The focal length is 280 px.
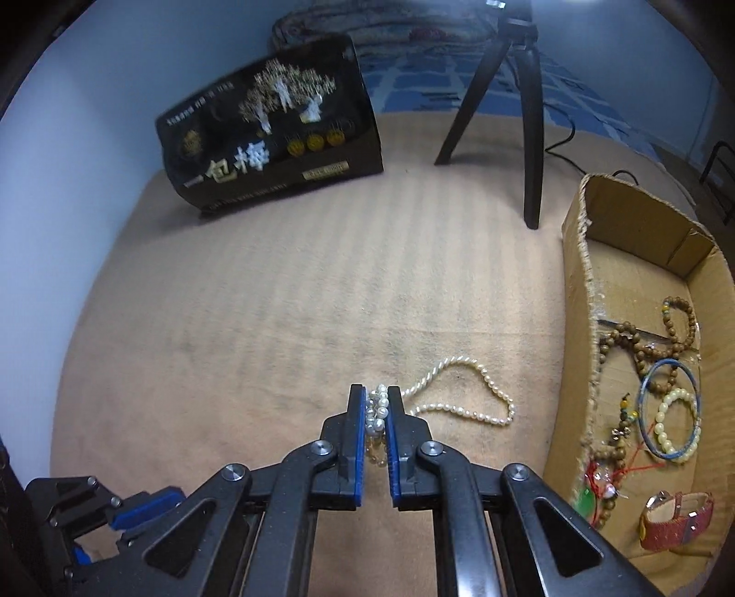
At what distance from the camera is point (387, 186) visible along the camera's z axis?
0.822ft

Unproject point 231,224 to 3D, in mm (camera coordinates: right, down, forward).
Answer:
(-154, -105, 276)

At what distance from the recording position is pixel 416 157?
26.7 centimetres

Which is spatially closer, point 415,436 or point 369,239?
point 415,436

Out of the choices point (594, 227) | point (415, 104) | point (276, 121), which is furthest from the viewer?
point (415, 104)

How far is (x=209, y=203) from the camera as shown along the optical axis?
0.885 feet

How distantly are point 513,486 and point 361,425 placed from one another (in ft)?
0.17

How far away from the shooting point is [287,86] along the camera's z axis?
0.18m

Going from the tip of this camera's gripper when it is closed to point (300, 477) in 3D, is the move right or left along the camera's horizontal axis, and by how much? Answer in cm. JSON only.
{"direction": "left", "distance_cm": 1.9}

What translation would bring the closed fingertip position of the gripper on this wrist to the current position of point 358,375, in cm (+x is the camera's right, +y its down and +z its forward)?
(-0.8, -0.1, 4.4)

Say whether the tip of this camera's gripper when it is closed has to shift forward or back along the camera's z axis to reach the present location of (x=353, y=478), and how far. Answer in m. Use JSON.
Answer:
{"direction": "back", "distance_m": 0.060}

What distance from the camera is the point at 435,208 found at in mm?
225

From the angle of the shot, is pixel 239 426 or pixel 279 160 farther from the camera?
pixel 279 160

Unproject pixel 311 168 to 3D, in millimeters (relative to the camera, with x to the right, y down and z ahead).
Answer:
(-58, -148, 246)

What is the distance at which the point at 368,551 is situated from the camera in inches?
4.81

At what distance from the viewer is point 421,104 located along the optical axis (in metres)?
0.36

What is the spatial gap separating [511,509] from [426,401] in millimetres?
104

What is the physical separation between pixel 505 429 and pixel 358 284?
0.14 m

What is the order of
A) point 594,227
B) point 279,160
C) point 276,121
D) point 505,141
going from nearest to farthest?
point 594,227
point 276,121
point 279,160
point 505,141

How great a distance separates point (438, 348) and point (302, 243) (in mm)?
146

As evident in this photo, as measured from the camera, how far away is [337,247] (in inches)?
8.85

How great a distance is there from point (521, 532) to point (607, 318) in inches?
6.66

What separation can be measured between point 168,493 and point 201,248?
9.91 inches

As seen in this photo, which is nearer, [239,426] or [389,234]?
[239,426]

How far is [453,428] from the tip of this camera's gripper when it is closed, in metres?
0.06

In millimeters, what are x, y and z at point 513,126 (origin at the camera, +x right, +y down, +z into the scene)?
(190, -255, 274)

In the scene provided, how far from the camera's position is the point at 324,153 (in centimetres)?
23.3
